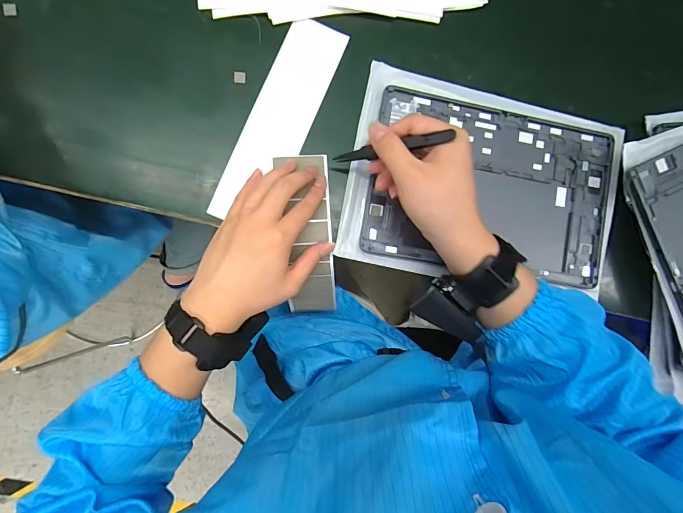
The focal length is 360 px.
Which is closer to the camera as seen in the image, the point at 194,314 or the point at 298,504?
the point at 298,504

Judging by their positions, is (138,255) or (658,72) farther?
(138,255)

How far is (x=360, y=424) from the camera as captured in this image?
0.807ft

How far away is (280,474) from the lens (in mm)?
219

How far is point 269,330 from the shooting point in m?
0.52

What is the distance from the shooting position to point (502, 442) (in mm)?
212

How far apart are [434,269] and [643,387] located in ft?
0.61

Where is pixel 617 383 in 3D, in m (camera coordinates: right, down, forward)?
(0.210, 0.097, 0.277)

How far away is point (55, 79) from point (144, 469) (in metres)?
0.36

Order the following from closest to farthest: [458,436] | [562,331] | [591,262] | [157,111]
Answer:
[458,436], [562,331], [157,111], [591,262]

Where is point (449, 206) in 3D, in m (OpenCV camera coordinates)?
(0.083, -0.038, 0.280)

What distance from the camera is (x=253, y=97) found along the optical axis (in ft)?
1.16

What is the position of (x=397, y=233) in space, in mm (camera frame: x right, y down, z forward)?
(56, -23, 363)

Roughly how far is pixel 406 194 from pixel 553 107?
0.762 feet

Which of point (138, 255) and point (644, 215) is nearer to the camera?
point (644, 215)

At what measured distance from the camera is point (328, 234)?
0.36m

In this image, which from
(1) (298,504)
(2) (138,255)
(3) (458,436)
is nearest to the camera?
(1) (298,504)

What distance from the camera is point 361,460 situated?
213 millimetres

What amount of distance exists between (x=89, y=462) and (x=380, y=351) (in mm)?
288

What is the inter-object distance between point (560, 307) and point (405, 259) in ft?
0.45

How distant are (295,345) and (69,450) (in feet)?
0.87

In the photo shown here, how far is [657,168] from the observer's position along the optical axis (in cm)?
37.6

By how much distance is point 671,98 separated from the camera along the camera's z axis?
40.2 centimetres
